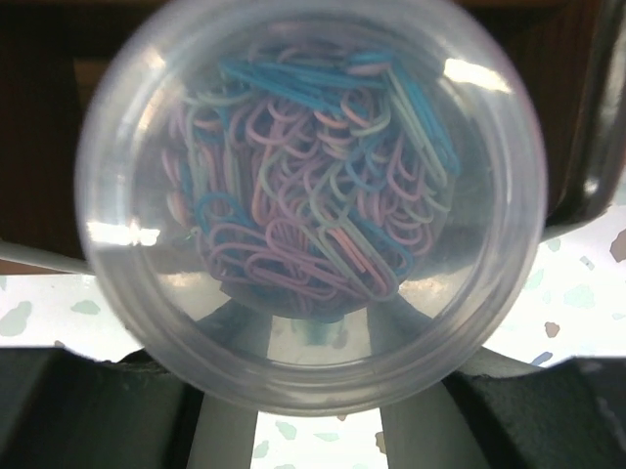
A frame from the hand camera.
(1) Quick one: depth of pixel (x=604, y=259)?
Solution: 20.7 centimetres.
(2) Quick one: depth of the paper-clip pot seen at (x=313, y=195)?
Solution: 6.2 centimetres.
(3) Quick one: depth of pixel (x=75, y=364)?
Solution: 4.0 centimetres.
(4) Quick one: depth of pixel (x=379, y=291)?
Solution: 6.5 centimetres.
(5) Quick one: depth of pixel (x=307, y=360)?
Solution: 6.5 centimetres.
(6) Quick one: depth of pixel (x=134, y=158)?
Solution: 5.9 centimetres.
